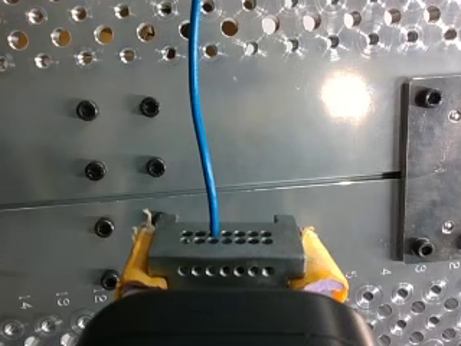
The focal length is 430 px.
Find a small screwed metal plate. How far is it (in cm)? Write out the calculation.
Pixel: (451, 130)
Opposite edges: (448, 258), (453, 75)
Size in pixels = √((453 - 448)² + (258 - 75)²) = 183 px
Real size ≈ 9.9 cm
Distance from the camera = focal length × real size / size in pixels = 430 × 9.9 / 183 = 23.3 cm
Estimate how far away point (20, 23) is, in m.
0.20
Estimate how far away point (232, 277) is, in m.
0.11
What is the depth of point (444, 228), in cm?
23.9
